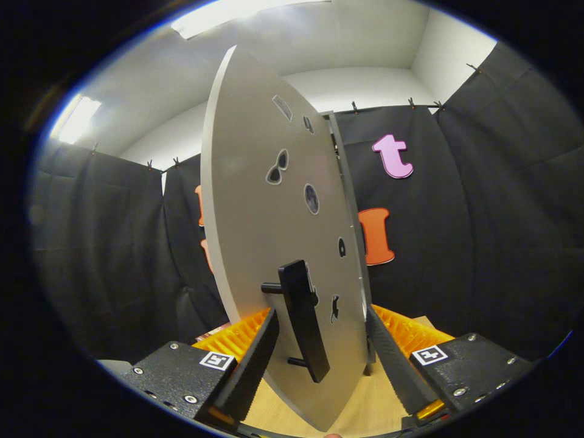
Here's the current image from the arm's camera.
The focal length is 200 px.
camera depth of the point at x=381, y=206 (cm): 99.8
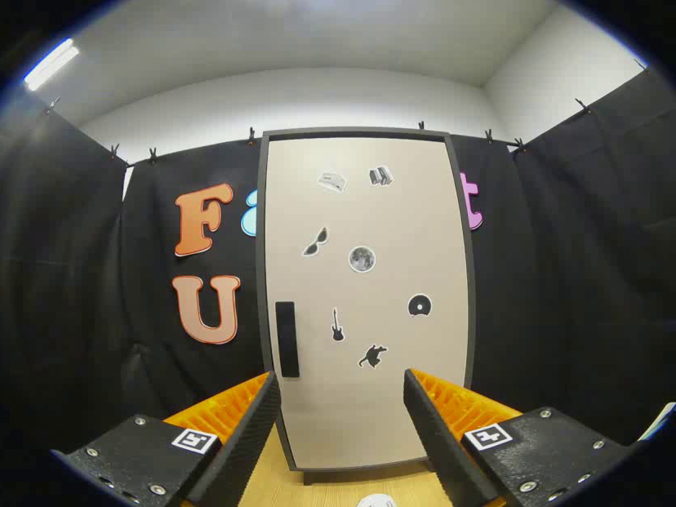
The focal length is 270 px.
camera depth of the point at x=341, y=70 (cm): 144.5
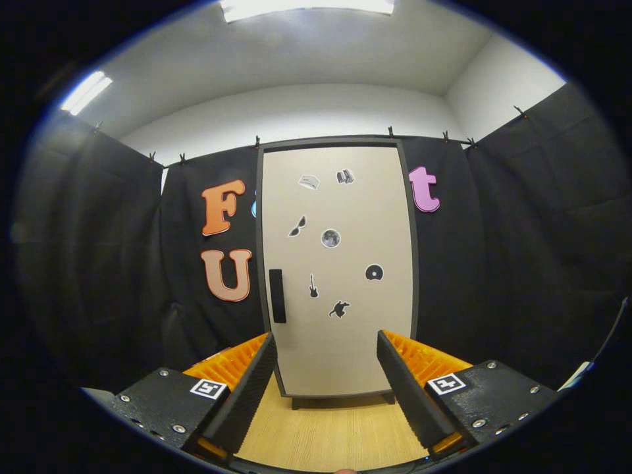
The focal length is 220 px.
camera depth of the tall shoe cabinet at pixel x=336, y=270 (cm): 48.8
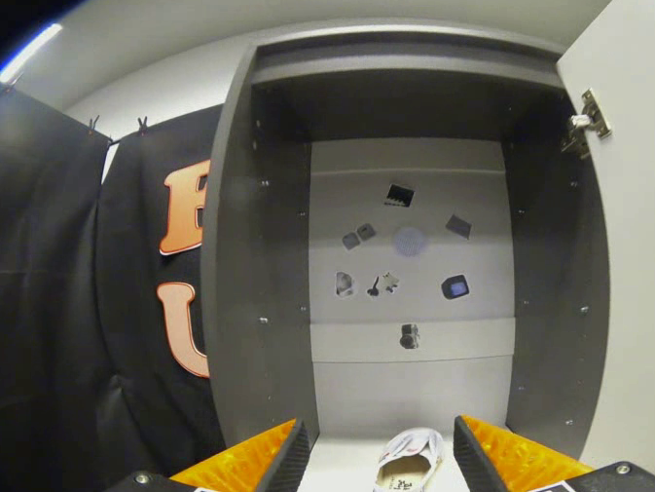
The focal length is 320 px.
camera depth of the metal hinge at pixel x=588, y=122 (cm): 20.8
